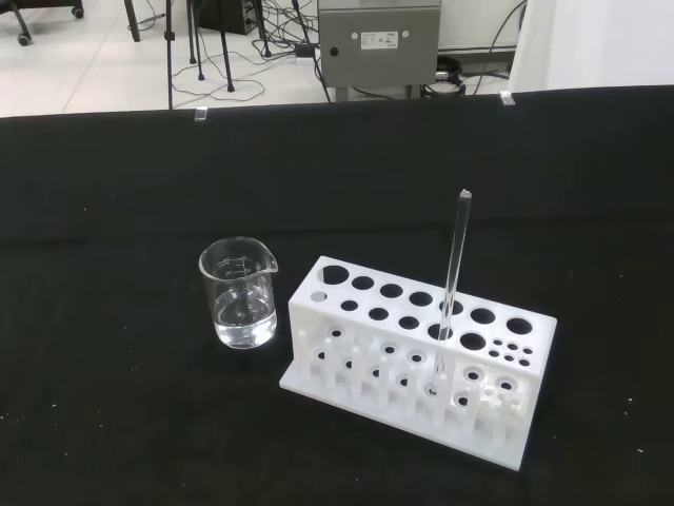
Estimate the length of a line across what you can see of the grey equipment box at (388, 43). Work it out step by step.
True size ≈ 44.4 cm
Endpoints: (320, 43), (437, 43)
Size in pixels = 437 - 320 = 117 px
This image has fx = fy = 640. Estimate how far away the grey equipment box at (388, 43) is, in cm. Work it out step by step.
Depth = focal length · true size / size in pixels = 640 · 44.4 / 117 = 242.9 cm
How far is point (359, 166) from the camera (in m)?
0.919
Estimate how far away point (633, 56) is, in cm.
146.9
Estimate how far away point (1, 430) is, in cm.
59.2
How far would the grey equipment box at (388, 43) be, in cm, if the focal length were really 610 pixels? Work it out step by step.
Depth = focal length · true size / size in pixels = 610 · 44.4 / 117 = 231.5 cm
